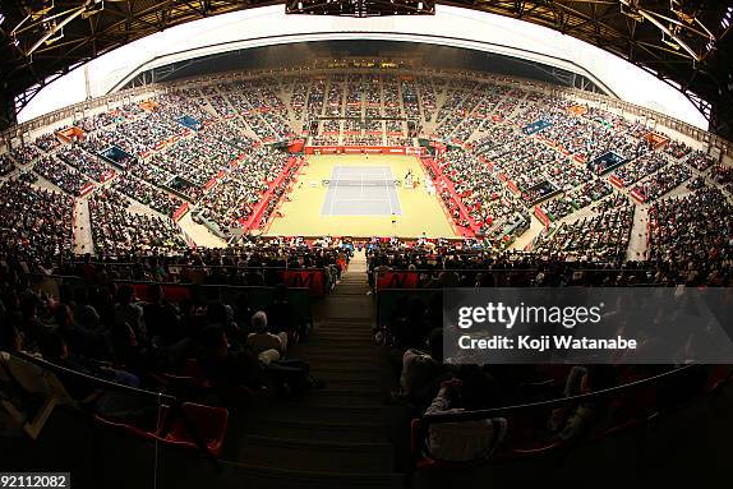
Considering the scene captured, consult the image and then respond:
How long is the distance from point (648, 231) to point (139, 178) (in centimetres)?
3490

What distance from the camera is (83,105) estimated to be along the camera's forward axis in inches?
2044

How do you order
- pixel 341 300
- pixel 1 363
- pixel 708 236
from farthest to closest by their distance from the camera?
pixel 708 236, pixel 341 300, pixel 1 363

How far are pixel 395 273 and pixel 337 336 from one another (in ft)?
12.2

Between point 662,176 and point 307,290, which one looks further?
point 662,176

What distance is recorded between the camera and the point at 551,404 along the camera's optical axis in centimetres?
435

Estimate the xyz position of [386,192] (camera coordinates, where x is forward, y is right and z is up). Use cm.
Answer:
(4747, 169, 446)

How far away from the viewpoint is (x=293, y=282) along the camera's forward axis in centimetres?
1386

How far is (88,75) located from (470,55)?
44.5m

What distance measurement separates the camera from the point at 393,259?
19.5m

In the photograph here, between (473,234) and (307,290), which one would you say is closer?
(307,290)

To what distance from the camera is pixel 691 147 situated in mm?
41711

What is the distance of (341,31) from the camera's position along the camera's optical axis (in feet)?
217

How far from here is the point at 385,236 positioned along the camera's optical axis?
3617cm

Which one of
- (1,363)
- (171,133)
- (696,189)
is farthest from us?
(171,133)

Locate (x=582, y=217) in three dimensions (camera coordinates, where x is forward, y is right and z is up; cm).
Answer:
(3583, 1396, 173)

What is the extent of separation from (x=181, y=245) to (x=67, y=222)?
251 inches

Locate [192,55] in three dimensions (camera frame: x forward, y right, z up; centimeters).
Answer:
(6520, -2036, 2207)

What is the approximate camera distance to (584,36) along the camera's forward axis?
3347 cm

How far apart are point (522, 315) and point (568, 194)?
33.7m

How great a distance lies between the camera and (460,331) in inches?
296

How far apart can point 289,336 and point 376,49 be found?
70058mm

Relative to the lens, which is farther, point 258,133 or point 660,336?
point 258,133
